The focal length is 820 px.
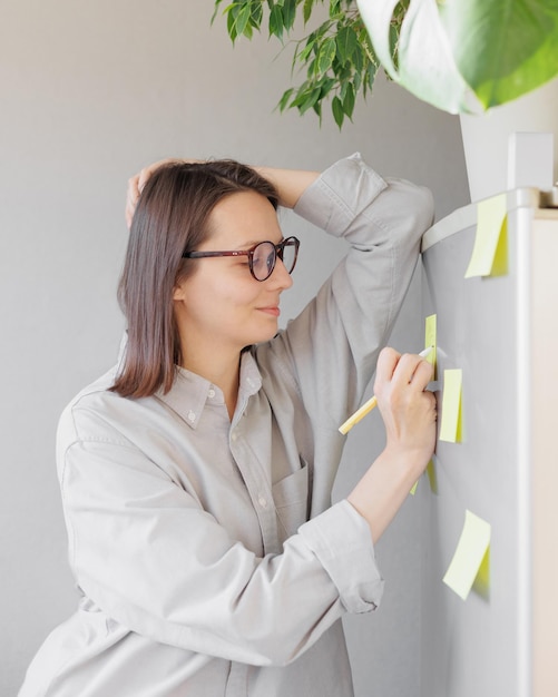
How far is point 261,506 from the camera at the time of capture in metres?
1.33

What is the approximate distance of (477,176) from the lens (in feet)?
3.76

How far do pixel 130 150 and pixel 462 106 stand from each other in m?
1.88

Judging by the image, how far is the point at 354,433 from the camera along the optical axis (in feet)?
7.00

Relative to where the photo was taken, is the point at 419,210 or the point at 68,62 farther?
the point at 68,62

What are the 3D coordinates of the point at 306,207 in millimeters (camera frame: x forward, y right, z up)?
(1442, 49, 249)

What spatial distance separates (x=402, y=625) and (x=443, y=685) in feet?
3.37

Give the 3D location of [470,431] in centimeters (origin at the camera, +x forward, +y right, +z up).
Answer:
(97, 23, -10)

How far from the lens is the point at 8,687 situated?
2105mm

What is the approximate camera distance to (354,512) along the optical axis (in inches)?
45.3

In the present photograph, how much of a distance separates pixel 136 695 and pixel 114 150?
4.44 ft

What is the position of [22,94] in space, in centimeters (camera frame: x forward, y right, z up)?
(207, -65, 65)

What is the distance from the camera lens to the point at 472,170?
1.16 metres

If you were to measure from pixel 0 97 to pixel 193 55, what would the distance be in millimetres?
499

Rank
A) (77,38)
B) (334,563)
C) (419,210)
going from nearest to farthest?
(334,563) → (419,210) → (77,38)

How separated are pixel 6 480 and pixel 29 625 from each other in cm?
38

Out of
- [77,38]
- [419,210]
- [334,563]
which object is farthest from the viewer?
[77,38]

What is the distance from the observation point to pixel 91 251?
2.09m

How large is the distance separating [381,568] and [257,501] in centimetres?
94

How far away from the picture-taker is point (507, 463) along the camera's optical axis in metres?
0.81

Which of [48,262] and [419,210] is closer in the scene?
[419,210]

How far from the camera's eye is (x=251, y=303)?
133 centimetres

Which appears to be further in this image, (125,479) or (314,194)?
(314,194)
